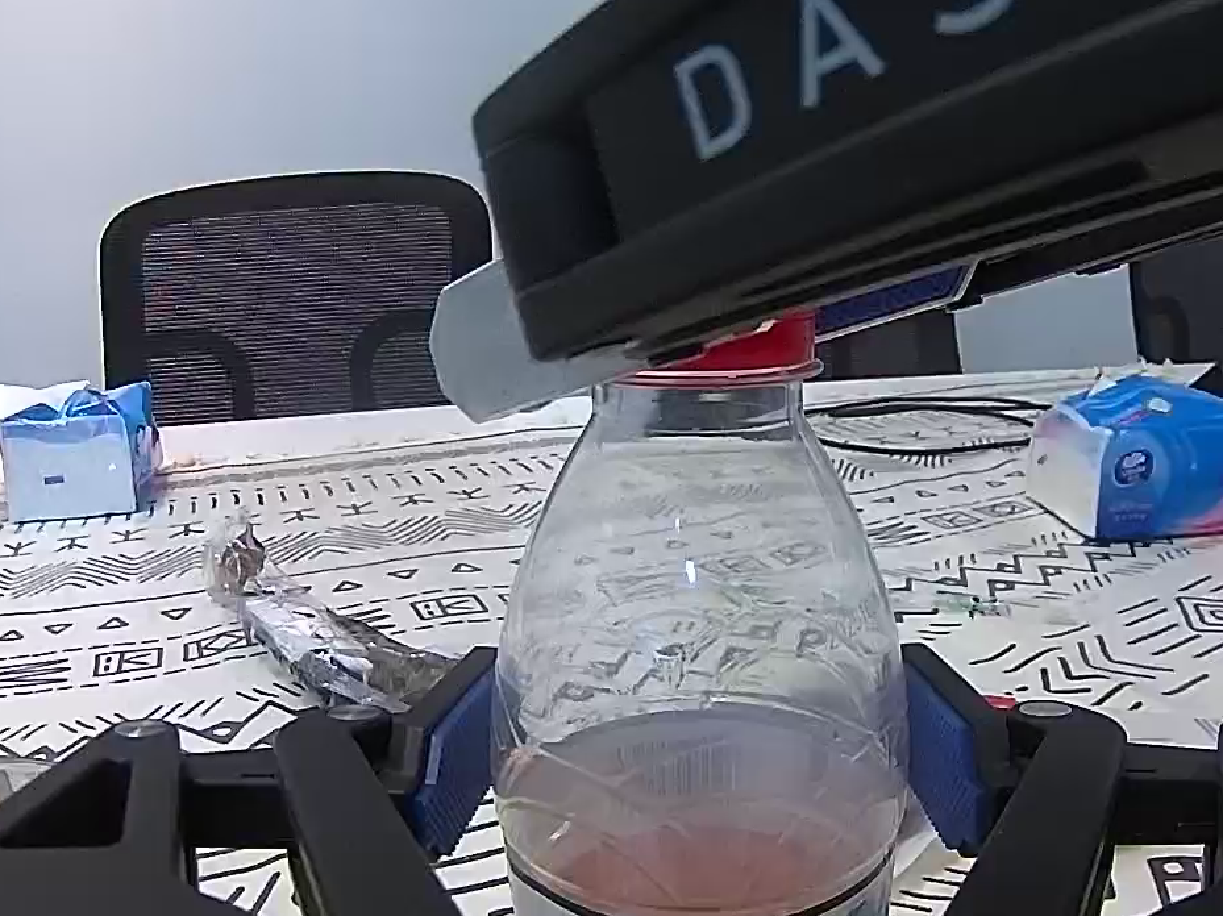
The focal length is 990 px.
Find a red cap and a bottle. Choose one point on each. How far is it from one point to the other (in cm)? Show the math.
Red cap: at (776, 363), depth ≈ 11.4 cm
Bottle: at (695, 666), depth ≈ 10.9 cm
Offset across the image ≈ 3.6 cm
Depth offset = 11.4 - 10.9 = 0.5 cm
Straight-line distance = sqrt(offset across the image^2 + depth offset^2) = sqrt(3.6^2 + 0.5^2) = 3.6 cm
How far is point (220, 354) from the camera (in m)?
0.849
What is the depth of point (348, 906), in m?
0.065
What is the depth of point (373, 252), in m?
0.906
